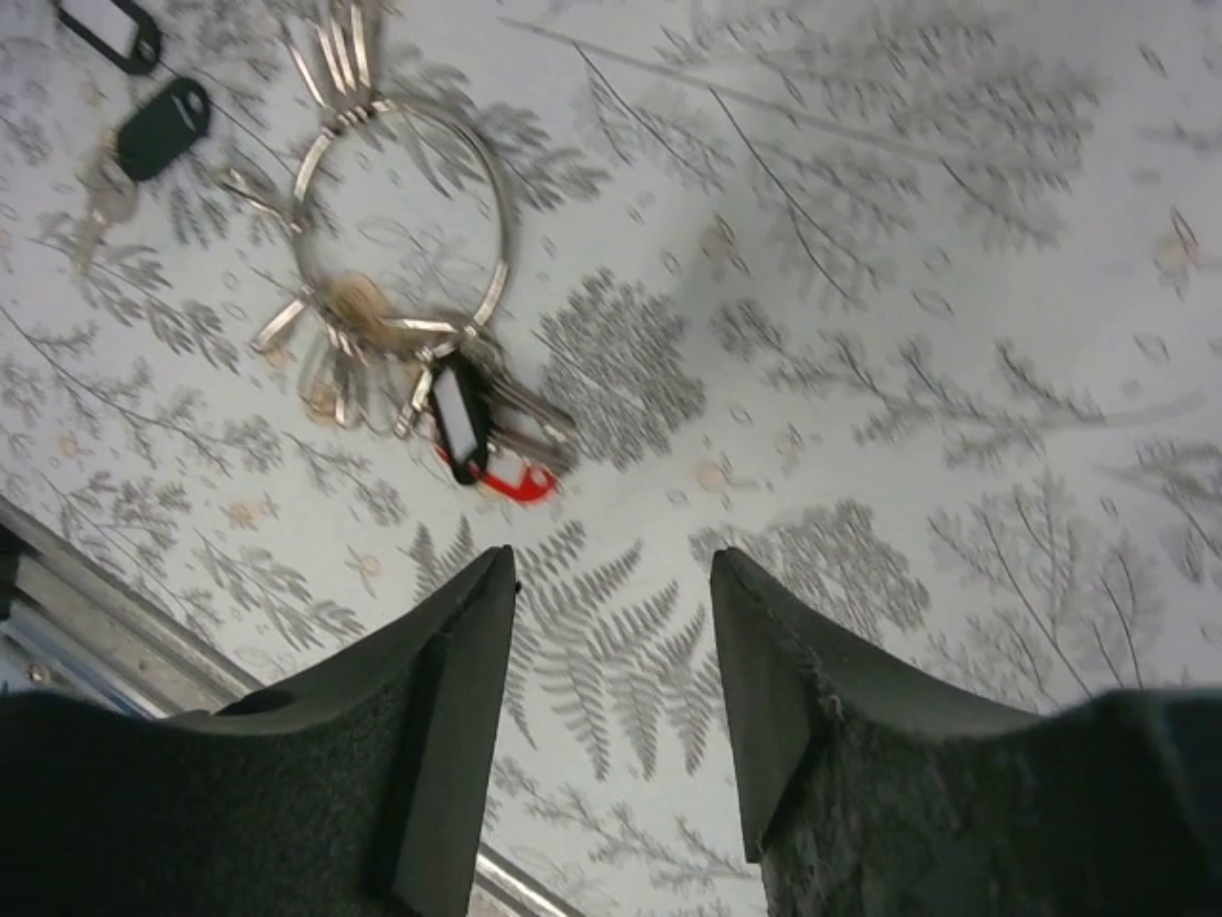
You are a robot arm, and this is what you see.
The length of the black tag near <461, 390> is about 1.7 inches.
From the image, the width of the black-tagged key near <176, 119> is estimated at 0.9 inches.
The image puts the black tag near <461, 390> at a depth of 9.8 inches.
The estimated distance from the black tag near <461, 390> to the black-tagged key near <176, 119> is 5.8 inches.
